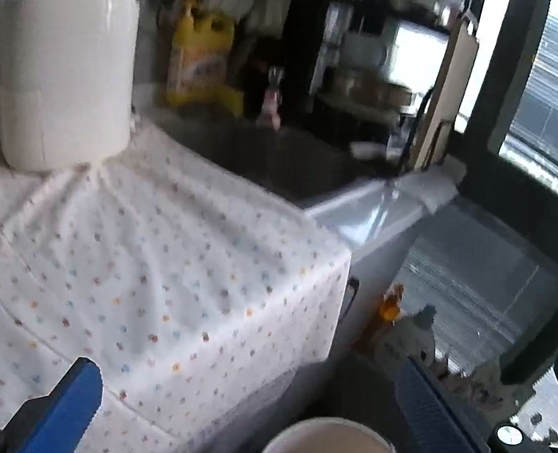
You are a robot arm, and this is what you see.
What's the camera's distance to the spot at pixel (144, 30)? Round it.
Approximately 67 cm
What's the camera's distance to the spot at pixel (105, 295)? Round it.
Approximately 31 cm
What's the camera's distance to the spot at pixel (279, 211)? Round it.
Approximately 49 cm
What's the camera's distance to the spot at pixel (40, 40)? Round it.
Approximately 34 cm
What's the camera's distance to the spot at pixel (356, 280)? Round it.
Approximately 60 cm
